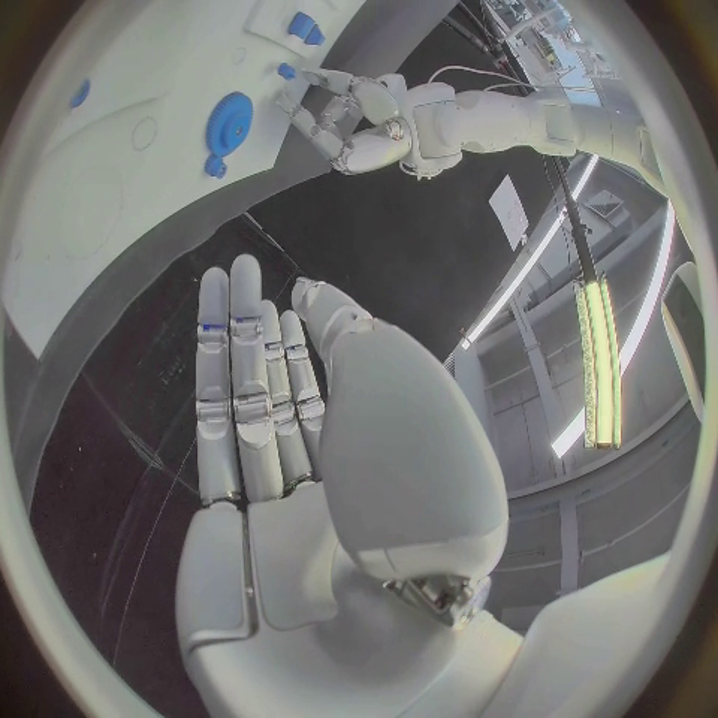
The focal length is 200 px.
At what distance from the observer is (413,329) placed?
107.1cm

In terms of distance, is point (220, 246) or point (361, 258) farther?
point (361, 258)

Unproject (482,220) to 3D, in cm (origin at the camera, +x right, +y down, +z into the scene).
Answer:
(68.4, -57.8, 83.5)

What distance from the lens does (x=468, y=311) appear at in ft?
3.399

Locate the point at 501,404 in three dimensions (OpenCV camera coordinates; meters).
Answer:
(2.256, 0.563, 2.520)

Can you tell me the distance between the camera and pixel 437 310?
1.033 metres

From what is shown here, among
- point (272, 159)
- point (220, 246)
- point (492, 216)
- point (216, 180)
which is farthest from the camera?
point (492, 216)

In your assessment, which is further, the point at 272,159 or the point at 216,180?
the point at 272,159

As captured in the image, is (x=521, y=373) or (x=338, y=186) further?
(x=521, y=373)

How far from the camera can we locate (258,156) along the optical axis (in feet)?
0.729

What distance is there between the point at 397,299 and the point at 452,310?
1.075 ft

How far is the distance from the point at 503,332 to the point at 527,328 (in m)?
0.735

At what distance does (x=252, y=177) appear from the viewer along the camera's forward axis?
24.8 cm

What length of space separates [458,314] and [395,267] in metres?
0.432

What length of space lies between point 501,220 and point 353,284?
88.3cm

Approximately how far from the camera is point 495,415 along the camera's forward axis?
100.48 inches

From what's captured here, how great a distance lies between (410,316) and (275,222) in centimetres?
77.5

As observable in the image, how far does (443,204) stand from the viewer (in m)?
0.814

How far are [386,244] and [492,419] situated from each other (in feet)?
9.313

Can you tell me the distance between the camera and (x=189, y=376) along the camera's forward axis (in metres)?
0.532

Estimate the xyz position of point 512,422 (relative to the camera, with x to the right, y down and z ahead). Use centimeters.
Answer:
(226.3, 73.1, 226.6)

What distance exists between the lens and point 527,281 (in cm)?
258.7

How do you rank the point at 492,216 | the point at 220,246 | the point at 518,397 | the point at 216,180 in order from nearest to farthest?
the point at 216,180, the point at 220,246, the point at 492,216, the point at 518,397
